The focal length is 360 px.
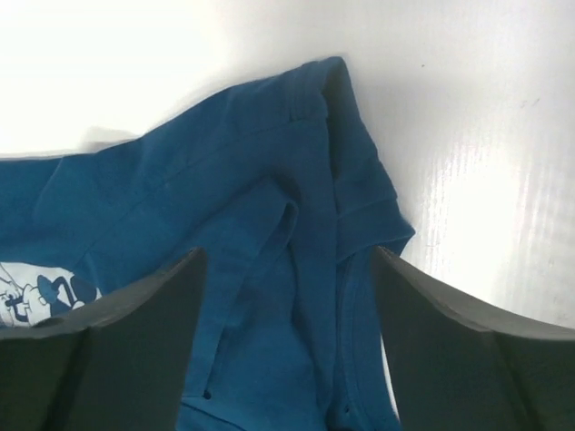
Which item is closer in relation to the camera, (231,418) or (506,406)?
(506,406)

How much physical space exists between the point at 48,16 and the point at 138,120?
82mm

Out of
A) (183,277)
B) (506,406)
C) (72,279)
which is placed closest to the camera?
(506,406)

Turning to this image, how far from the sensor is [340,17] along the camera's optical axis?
179mm

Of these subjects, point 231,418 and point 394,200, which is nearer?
point 394,200

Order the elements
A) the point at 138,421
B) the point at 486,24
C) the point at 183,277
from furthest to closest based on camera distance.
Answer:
the point at 486,24 → the point at 183,277 → the point at 138,421

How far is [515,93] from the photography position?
0.167 meters

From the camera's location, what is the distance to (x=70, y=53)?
21.9 cm

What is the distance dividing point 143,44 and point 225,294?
15.7 cm

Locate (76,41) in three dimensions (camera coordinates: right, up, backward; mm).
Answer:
(-129, 106, -216)

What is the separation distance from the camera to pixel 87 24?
21.2 cm

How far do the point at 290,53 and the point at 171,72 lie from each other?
0.234 feet

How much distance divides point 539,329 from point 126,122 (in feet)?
0.751

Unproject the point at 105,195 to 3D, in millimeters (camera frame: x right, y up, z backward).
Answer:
(-120, 13, -234)

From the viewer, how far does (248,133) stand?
0.664 ft

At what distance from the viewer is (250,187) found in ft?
0.685

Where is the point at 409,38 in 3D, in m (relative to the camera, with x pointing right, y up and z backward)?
(0.060, 0.087, -0.174)

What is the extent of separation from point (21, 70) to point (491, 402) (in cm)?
29.8

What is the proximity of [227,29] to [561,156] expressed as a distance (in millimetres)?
181

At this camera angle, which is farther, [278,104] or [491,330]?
[278,104]

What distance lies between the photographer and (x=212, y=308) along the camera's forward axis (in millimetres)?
228

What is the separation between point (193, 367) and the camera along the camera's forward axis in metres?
0.243

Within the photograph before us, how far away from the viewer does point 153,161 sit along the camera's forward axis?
224 millimetres
